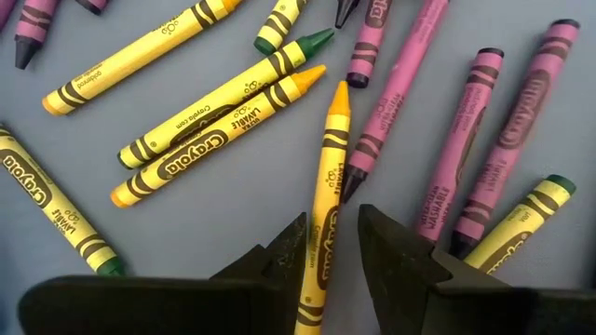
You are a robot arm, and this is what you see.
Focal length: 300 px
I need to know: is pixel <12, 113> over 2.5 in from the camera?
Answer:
yes
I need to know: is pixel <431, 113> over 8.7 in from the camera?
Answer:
no
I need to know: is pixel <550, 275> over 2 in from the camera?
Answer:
yes
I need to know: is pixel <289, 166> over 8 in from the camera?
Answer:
no
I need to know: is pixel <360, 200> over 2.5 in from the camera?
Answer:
yes
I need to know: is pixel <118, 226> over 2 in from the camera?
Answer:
yes
